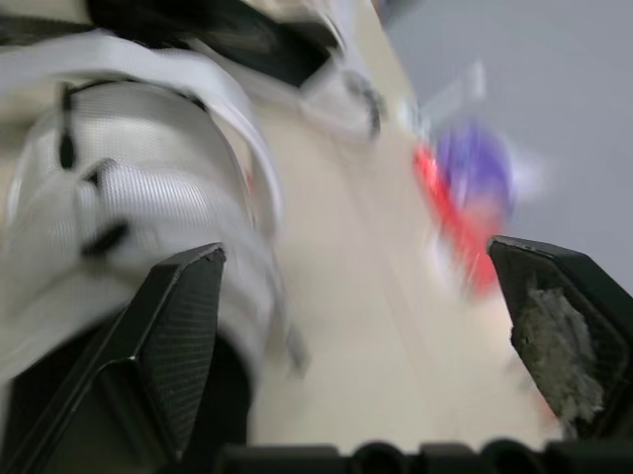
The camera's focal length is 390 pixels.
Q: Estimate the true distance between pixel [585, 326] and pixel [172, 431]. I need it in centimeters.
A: 7.5 cm.
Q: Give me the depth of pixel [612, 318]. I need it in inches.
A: 2.4 in.
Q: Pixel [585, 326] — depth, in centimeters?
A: 6.6 cm.
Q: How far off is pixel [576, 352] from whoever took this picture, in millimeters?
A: 68 mm.
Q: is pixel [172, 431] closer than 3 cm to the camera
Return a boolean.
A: False
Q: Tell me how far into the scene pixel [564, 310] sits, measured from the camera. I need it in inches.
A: 2.8 in.
